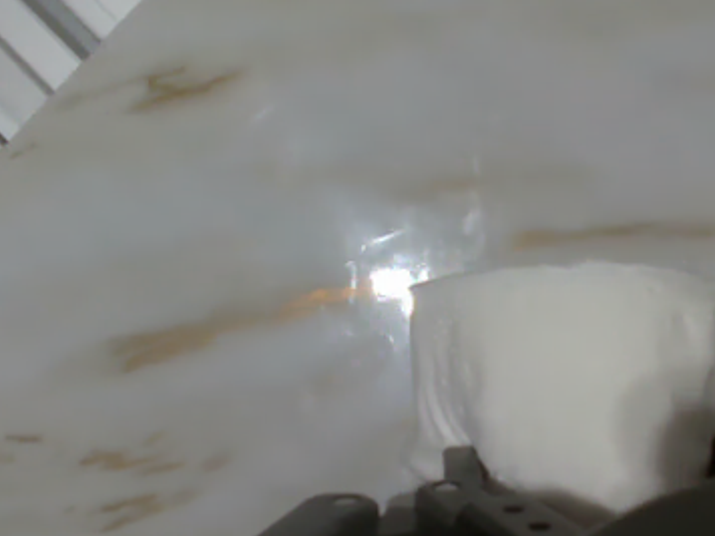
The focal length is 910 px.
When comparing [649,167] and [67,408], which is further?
[67,408]

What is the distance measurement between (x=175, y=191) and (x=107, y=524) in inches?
4.83

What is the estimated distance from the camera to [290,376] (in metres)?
0.329

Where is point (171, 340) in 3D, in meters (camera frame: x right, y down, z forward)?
(-0.067, 0.026, 0.338)

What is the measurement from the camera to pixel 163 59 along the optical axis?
1.153 ft

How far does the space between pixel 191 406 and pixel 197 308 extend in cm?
3.6

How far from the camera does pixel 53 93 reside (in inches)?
14.13

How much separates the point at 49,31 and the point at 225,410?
0.161 meters

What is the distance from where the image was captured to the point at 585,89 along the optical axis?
0.320 metres

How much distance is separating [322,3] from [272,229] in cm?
8.7

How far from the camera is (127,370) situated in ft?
1.117

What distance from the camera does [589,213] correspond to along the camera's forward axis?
315 mm

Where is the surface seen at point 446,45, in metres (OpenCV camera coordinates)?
(0.033, -0.081, 0.331)

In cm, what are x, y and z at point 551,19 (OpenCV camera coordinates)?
(7.0, -9.0, 32.5)

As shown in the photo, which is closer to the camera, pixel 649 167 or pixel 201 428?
pixel 649 167

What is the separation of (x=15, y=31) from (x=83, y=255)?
0.093 m

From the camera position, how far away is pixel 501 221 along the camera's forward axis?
0.320 metres

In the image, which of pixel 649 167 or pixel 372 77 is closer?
pixel 649 167

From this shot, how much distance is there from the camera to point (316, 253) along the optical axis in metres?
0.332

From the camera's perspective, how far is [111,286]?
13.59 inches

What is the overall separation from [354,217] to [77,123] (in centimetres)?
11.3
